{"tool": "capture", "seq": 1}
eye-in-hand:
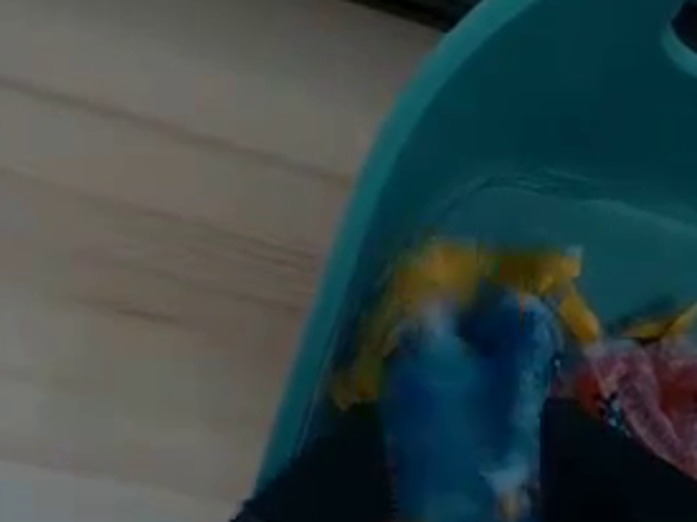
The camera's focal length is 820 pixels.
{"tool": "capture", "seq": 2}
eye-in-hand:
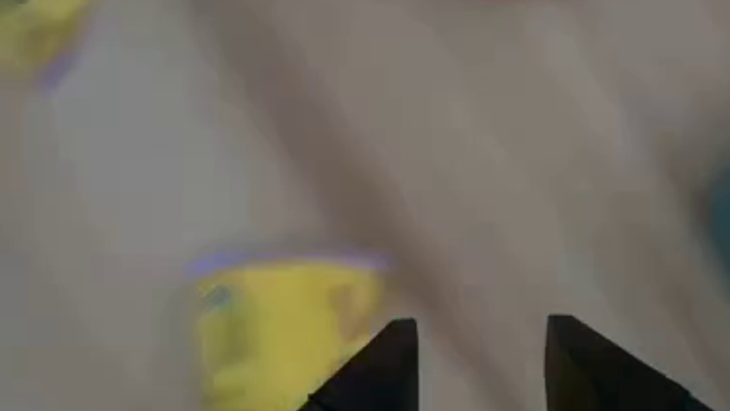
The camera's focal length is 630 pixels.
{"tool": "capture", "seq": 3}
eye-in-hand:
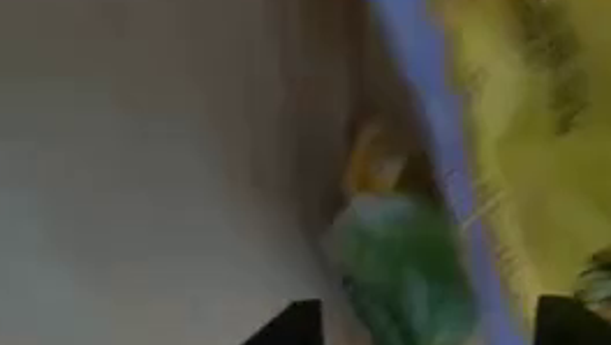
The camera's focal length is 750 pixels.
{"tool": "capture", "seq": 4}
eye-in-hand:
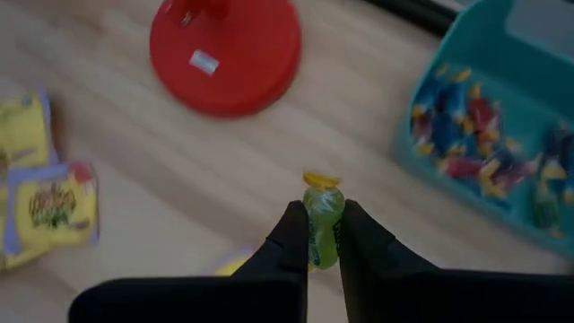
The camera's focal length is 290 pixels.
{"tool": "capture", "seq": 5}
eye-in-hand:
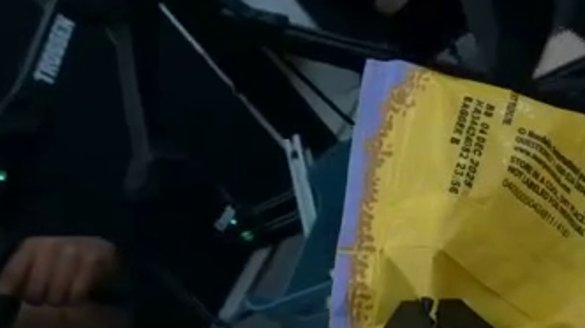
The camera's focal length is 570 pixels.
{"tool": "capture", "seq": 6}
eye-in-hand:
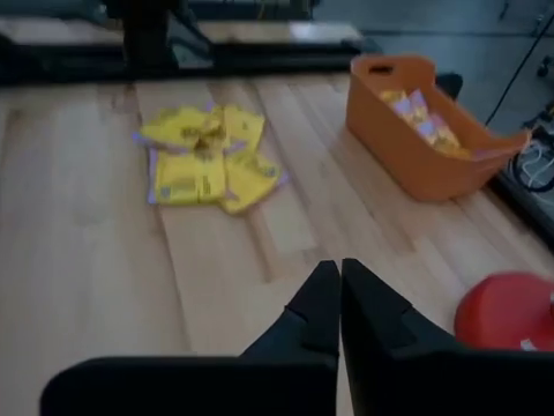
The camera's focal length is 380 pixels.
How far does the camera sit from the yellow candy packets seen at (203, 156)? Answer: 0.403 m
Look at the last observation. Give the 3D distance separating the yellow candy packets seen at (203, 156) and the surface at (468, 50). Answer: 3.309 m
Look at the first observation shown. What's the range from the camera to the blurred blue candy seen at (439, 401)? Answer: 0.140 m
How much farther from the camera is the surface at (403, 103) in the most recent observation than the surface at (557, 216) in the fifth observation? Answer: 0.358 m
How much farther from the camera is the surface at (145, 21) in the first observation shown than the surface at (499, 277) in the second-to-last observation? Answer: 0.056 m
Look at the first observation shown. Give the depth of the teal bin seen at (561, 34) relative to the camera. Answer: 0.102 m
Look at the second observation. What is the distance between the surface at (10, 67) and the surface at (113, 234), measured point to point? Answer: 0.083 m
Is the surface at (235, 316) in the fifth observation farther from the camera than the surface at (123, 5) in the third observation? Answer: Yes
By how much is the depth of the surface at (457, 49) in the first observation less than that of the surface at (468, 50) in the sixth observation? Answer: 2.906 m
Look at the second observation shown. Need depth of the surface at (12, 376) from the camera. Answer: 0.276 m
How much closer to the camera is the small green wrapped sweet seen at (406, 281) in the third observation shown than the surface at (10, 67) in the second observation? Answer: 0.171 m
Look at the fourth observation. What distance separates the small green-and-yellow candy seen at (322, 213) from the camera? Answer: 0.097 m
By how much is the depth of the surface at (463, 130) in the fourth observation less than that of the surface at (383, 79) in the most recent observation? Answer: 0.247 m
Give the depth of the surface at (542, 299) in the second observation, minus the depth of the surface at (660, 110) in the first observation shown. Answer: 0.149 m
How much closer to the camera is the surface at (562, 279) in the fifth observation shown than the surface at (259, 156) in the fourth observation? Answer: 0.171 m
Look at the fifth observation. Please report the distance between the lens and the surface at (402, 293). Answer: 0.104 m
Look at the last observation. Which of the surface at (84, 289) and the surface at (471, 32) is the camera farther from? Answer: The surface at (471, 32)
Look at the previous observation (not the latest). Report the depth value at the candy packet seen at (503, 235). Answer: 0.106 m
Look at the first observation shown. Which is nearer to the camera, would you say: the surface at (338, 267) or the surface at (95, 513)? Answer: The surface at (338, 267)
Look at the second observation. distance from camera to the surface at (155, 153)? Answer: 0.279 m
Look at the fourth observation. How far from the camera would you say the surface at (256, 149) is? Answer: 0.279 m
